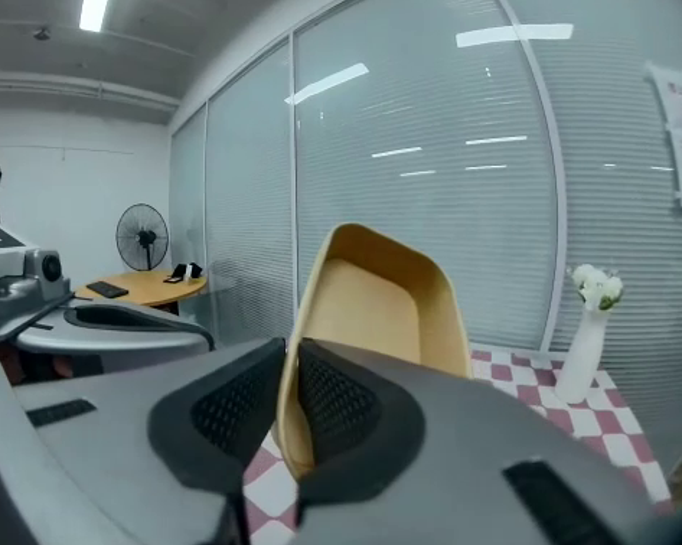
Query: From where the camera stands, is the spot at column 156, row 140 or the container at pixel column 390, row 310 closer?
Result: The container at pixel column 390, row 310.
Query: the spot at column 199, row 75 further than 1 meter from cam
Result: Yes.
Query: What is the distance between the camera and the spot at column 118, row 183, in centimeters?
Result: Roughly 157.3 centimeters.
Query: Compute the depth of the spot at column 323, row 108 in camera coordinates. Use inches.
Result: Roughly 33.7 inches.
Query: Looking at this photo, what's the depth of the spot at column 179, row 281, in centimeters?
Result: Roughly 135.4 centimeters.
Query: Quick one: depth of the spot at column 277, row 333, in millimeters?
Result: Roughly 1304 millimeters.
